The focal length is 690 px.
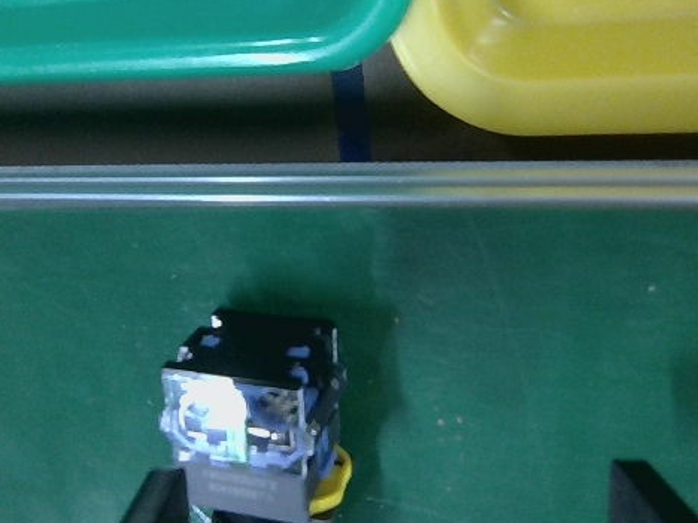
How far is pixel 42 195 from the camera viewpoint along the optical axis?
176 mm

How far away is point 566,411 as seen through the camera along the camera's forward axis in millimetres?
164

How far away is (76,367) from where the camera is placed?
0.200m

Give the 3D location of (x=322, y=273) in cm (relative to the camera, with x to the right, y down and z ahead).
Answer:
(-0.6, 0.3, 16.4)

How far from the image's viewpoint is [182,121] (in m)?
0.231

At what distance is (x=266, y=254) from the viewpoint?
0.545 ft

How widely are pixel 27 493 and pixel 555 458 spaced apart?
0.559ft

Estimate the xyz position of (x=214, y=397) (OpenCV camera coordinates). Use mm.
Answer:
(-30, 30, 154)

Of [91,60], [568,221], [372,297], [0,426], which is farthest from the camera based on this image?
[0,426]

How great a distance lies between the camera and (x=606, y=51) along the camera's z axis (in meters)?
0.175

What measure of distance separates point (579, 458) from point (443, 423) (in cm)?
3.3

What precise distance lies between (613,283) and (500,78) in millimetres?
59

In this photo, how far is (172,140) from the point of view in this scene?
9.27 inches

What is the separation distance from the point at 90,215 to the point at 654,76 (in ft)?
0.467

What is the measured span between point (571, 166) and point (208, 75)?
0.099 m

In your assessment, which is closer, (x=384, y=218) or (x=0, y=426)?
(x=384, y=218)

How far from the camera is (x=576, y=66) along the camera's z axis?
172 millimetres

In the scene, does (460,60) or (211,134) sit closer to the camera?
(460,60)

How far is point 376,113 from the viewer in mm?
213

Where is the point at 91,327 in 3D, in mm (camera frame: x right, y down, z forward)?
(-71, 18, 192)

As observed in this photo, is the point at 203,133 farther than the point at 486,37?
Yes

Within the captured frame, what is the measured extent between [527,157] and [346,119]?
56 mm

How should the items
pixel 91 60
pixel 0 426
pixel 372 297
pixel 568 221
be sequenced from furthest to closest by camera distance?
pixel 0 426 > pixel 91 60 > pixel 372 297 > pixel 568 221
